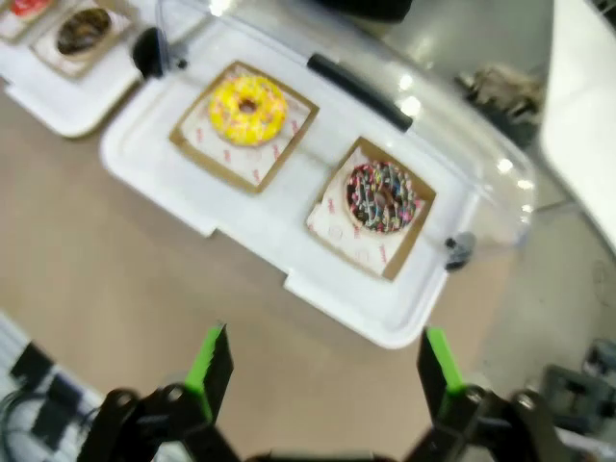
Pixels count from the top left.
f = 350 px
Operator: Report the point-to-point distance between the spot at 333,355 and the spot at 54,444. (Unit: millimeters) Write numbers in words.
Robot: five hundred twenty-two millimetres
Operator: What is the true 3D distance from the spot at 359,361 to the spot at 96,162, in millimeters? Write numbers in words.
Robot: four hundred fourteen millimetres
Operator: Give me the difference in range between the spot at 291,155 and the spot at 429,118, the first being farther. (Unit: millimeters) Write numbers in words.
Robot: one hundred thirty-four millimetres
Operator: Pick the farther one: the spot at 359,361 or the spot at 207,357.
Robot: the spot at 359,361
Operator: the depth at the spot at 333,355, in millimeters? Write numbers in words.
Robot: four hundred fourteen millimetres
